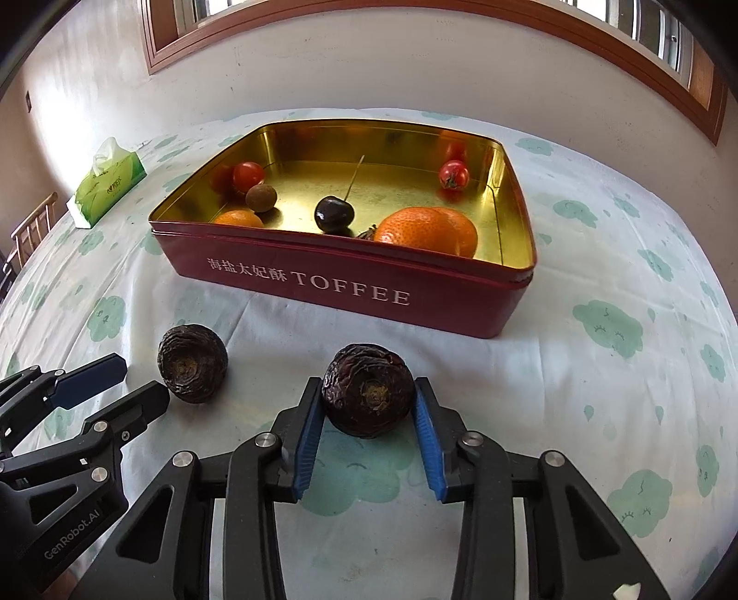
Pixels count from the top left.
measured depth of the red toffee tin near column 351, row 285 - 13.7 centimeters
range to the small brown round fruit near column 260, row 198 - 20.1 centimeters
est. distance the table near column 600, row 388 to the surface at column 562, row 138 - 55.6 centimeters
depth difference (the dark cherry near column 335, row 214 farther than the mandarin near column 426, row 231) - 6.1 centimeters
shallower of the surface at column 514, row 235 and the surface at column 429, row 396 - The surface at column 429, row 396
distance the dark cherry near column 335, row 214 to the surface at column 514, row 235 - 11.5 centimeters
